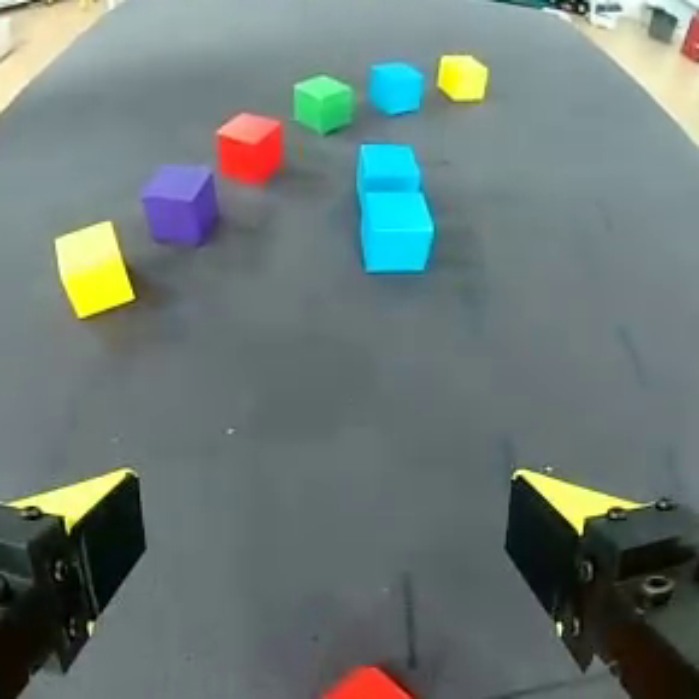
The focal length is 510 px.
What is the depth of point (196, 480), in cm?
18.0
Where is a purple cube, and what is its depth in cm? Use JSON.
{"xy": [179, 196], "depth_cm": 24.3}
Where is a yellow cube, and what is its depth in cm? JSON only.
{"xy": [95, 275], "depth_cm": 21.3}
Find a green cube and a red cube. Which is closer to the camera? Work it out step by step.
Green cube: pixel (324, 102), depth ≈ 33.0 cm
Red cube: pixel (249, 143), depth ≈ 28.2 cm
Comparison: 28.2 < 33.0
Closer to the camera: red cube
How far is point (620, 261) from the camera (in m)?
0.28
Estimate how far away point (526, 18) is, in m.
0.62
